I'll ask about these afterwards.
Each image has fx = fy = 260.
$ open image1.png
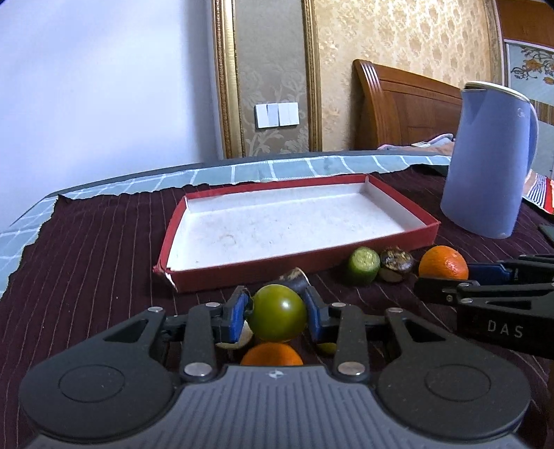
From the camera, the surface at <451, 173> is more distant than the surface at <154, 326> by 27.5 cm.
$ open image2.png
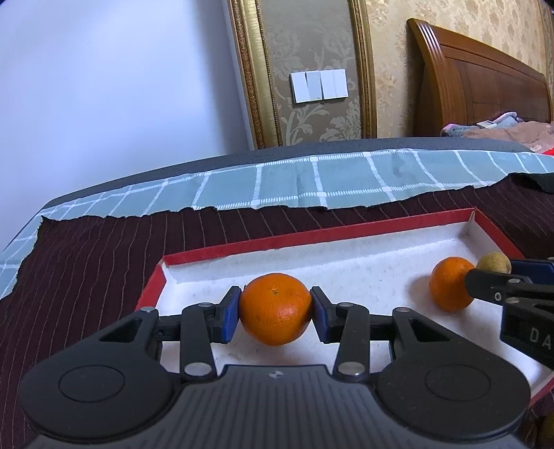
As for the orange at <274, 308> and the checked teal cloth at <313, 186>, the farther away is the checked teal cloth.
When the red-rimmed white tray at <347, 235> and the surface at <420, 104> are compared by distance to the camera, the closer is the red-rimmed white tray at <347, 235>.
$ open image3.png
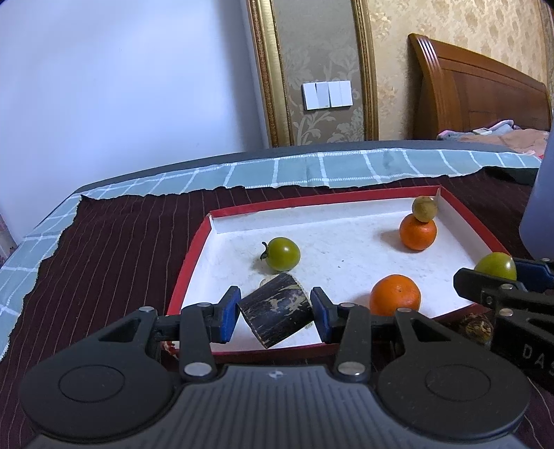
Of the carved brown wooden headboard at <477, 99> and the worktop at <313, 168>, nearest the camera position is the worktop.
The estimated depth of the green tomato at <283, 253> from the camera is 25.0 cm.
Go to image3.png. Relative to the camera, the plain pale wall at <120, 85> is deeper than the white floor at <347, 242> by 38.6 cm.
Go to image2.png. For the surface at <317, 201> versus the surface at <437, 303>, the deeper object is the surface at <317, 201>.
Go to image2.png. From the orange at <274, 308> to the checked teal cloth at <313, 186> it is 26.3 cm.
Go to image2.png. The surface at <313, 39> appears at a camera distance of 59.9 cm.
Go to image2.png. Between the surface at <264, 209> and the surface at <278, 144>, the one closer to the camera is the surface at <264, 209>.
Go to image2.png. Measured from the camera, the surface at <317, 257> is 22.8 cm away.
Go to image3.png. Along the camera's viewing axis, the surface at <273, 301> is 12.6 cm out.
